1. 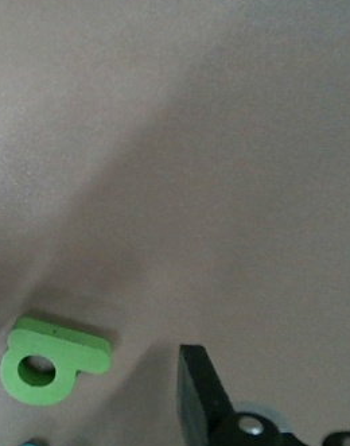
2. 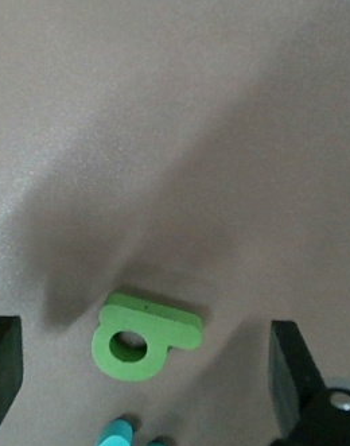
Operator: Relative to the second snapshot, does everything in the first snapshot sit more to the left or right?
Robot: Left.
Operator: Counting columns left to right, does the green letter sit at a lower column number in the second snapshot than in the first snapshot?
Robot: No.
